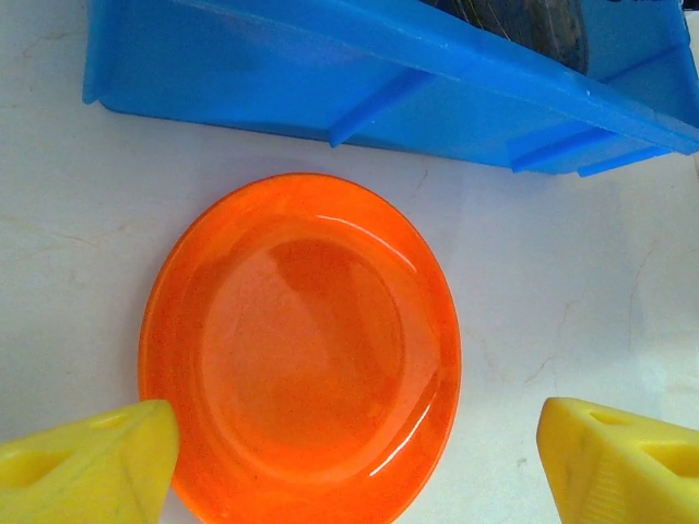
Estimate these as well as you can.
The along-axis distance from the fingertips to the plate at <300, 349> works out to 0.077 m.
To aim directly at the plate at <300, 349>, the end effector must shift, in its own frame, down.
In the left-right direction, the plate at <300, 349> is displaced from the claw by 0.023 m to the left.
